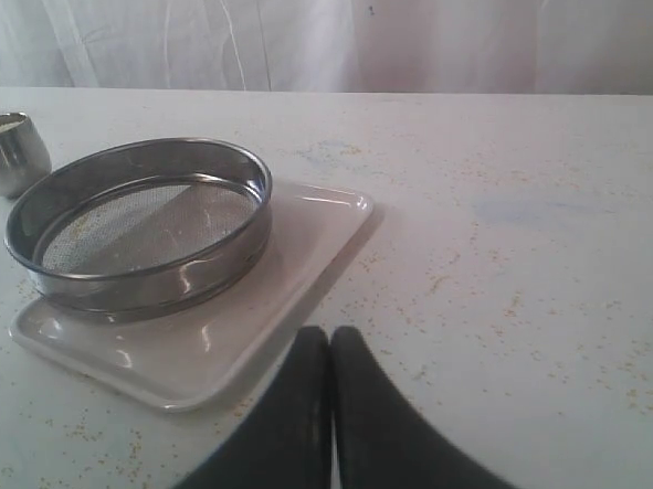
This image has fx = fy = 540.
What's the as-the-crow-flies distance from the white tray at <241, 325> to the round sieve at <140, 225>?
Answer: Approximately 0.175 m
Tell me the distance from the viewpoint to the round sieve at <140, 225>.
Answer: Approximately 0.494 m
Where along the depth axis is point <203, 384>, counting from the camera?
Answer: Approximately 0.339 m
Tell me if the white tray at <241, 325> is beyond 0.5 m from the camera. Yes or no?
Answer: No
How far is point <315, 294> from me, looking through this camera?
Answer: Approximately 0.399 m
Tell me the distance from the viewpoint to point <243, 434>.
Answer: Approximately 0.078 m
